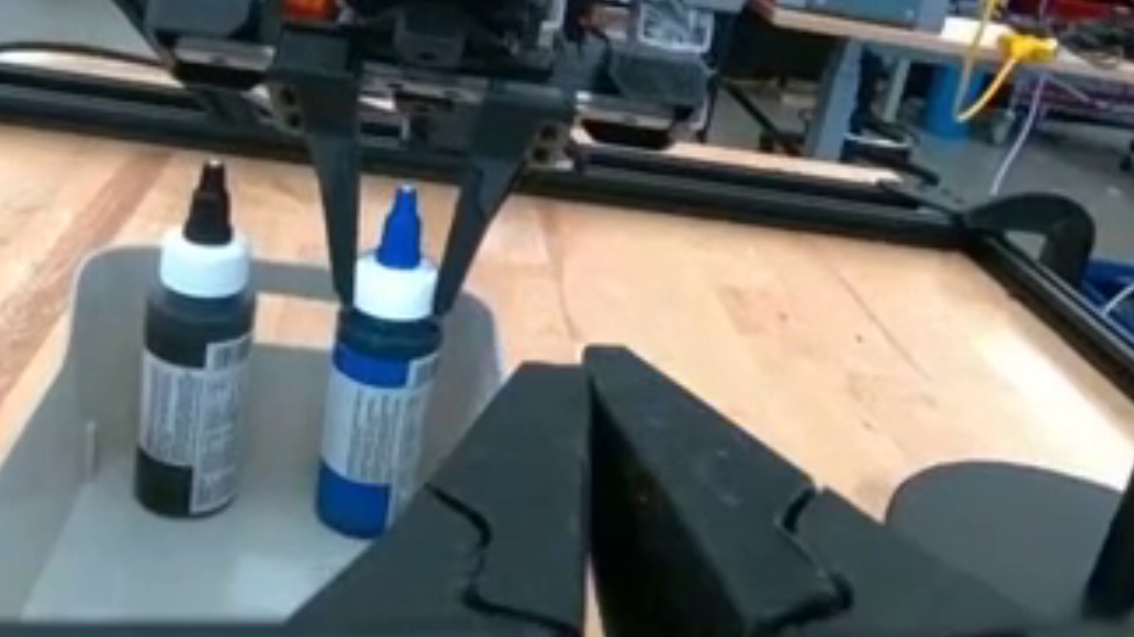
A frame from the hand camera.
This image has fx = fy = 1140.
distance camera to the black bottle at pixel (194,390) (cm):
36
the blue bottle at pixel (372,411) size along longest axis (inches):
5
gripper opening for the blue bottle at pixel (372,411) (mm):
33
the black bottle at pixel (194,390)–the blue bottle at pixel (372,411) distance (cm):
6
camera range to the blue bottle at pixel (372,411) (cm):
37
